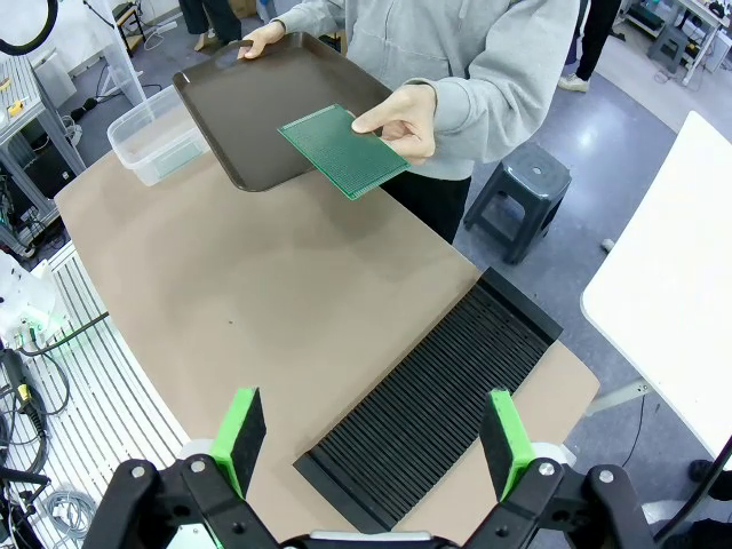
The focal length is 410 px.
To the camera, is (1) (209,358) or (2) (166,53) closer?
(1) (209,358)

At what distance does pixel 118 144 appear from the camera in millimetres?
805

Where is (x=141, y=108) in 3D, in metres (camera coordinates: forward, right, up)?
(0.829, -0.545, 0.430)

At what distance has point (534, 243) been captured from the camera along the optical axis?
1806 mm

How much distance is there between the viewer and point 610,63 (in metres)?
2.63

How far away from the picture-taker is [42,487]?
0.65 m

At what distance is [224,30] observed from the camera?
7.716 ft

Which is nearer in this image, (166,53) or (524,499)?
(524,499)

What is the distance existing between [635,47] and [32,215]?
4.92m

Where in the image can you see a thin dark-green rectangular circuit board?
[344,150]

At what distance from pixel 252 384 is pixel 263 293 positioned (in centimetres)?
17.1

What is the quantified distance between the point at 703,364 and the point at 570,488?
3.026ft

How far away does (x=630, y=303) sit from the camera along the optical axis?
74.3 cm

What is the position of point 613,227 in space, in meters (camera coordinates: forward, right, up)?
(1.928, 1.344, 0.314)

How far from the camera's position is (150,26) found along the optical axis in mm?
2541

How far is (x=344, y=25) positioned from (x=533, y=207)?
105.8cm

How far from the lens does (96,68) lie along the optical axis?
2359mm

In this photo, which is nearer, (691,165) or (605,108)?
(691,165)
